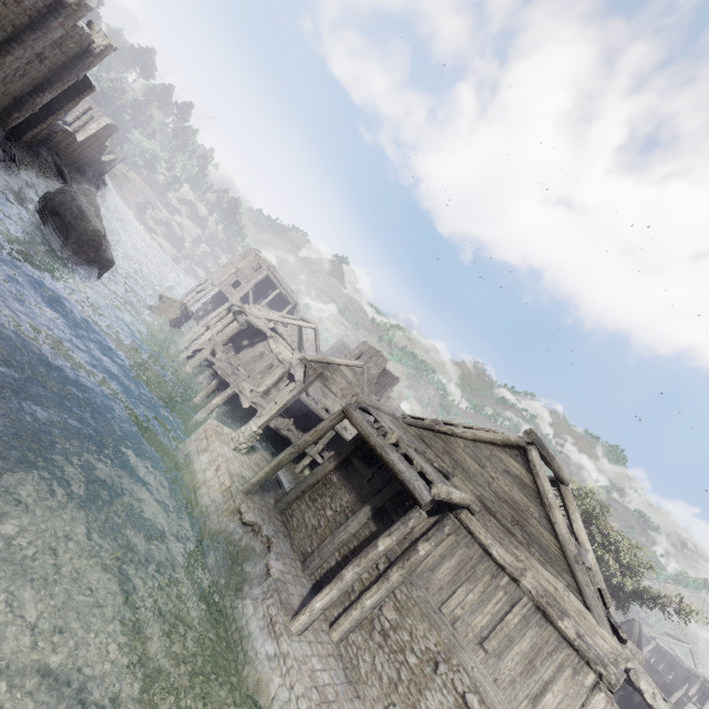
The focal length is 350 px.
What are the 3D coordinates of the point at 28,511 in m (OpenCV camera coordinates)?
(-6.69, 3.21, 7.27)

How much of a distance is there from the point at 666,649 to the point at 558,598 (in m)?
58.4

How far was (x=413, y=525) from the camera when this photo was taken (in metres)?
9.55

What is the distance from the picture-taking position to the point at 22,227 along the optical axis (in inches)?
729

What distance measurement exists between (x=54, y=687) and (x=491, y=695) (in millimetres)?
8993

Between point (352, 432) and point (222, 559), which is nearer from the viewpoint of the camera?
point (222, 559)

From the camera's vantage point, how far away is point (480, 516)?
10906 millimetres

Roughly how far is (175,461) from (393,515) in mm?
8324

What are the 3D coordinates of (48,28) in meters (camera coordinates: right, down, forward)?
(-16.13, -17.18, 18.67)

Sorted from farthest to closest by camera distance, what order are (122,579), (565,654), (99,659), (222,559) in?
(222,559)
(565,654)
(122,579)
(99,659)

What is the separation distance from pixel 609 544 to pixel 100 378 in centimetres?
3036

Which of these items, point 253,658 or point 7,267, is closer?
point 253,658

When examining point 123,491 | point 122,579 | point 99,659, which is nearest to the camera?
point 99,659

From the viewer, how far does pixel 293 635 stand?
9.05 meters

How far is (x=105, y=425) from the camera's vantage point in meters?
11.5

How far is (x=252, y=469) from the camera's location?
14680 millimetres

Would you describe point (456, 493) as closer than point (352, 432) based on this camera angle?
Yes

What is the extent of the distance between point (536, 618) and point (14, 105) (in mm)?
36935

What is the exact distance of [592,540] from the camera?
23719 mm

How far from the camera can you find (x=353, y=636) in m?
10.5

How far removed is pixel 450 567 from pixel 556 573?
2785 mm

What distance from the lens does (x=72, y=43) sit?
848 inches

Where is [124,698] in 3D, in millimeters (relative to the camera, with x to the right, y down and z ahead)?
(-3969, 5939, 6121)
